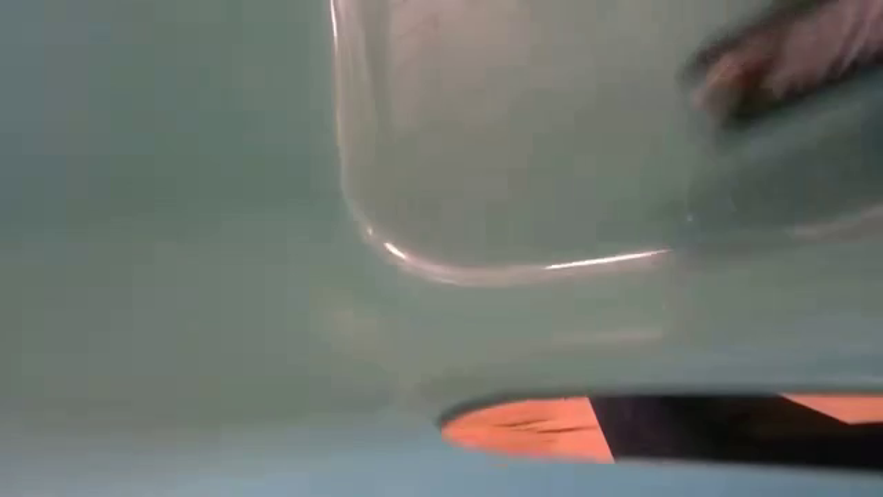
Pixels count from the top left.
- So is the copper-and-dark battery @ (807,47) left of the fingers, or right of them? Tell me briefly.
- Easy: right.
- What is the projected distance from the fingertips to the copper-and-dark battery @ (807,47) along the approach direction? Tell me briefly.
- 0.012m.
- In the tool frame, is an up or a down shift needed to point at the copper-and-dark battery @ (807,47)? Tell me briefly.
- Move the gripper up.
